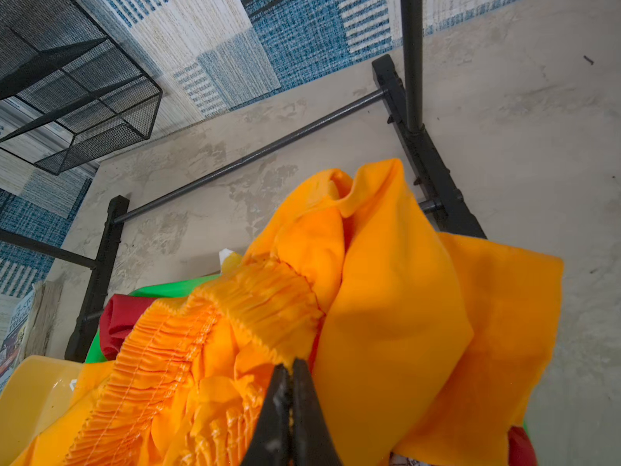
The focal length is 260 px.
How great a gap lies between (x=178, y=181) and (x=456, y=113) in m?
0.483

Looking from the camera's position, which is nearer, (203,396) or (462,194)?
(203,396)

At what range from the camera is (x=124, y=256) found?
48.1cm

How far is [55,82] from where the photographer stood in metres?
0.505

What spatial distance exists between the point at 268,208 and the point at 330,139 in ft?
0.449

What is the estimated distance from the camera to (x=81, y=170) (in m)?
0.697

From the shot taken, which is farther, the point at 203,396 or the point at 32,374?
the point at 32,374

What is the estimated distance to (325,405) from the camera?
0.342 feet

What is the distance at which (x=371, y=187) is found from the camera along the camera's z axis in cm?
13.9

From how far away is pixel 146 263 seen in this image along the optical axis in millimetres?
449

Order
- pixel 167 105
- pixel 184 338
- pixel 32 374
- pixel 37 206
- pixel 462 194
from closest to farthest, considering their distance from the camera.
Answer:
pixel 184 338, pixel 462 194, pixel 32 374, pixel 167 105, pixel 37 206

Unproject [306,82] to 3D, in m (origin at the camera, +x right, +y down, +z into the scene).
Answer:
(-0.011, -0.276, 0.512)

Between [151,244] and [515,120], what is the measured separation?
56.1cm

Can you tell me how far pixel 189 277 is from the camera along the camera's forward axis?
0.395 metres

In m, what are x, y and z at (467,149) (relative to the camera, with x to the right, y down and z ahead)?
(0.179, -0.090, 0.317)

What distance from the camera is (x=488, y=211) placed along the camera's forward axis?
0.281 meters

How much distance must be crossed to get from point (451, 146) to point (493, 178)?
0.059 m

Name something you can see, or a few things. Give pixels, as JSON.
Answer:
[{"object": "green tray", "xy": [158, 290]}]
